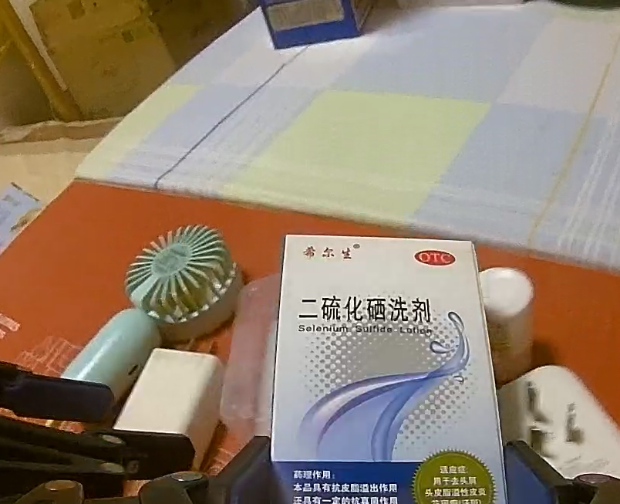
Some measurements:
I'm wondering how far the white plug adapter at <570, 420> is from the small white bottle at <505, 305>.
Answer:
0.051 m or so.
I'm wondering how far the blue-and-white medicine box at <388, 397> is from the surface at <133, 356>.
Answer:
0.199 m or so.
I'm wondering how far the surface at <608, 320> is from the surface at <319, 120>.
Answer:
0.275 m or so.
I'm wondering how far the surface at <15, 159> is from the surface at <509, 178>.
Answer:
1.389 m or so.
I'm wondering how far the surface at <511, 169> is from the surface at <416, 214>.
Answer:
0.068 m or so.
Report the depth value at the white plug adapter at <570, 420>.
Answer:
0.187 m, roughly.
